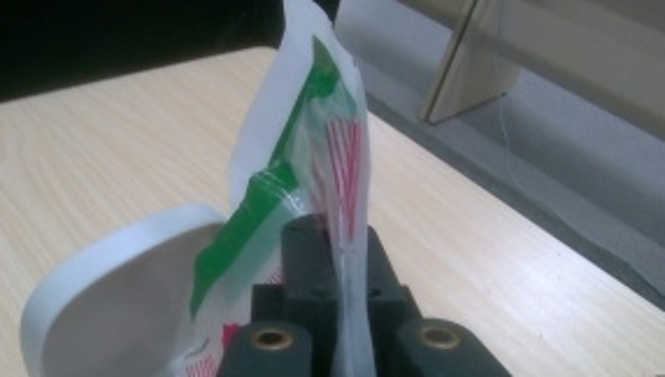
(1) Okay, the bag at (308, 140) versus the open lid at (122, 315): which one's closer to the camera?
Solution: The bag.
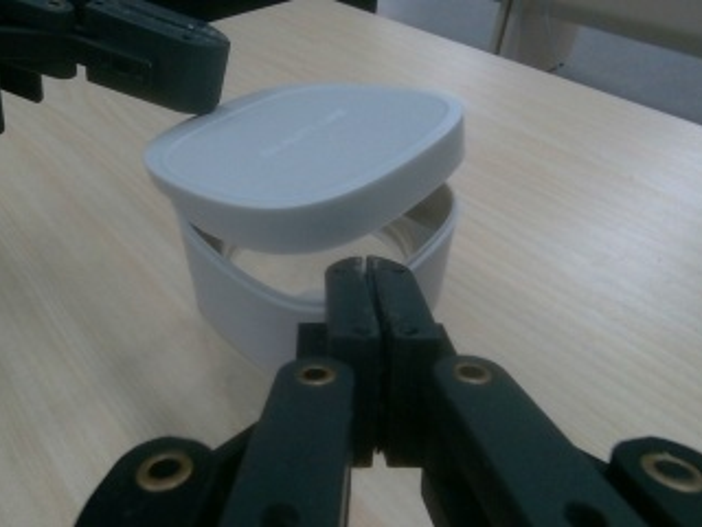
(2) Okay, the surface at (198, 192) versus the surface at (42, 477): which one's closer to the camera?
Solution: The surface at (198, 192).
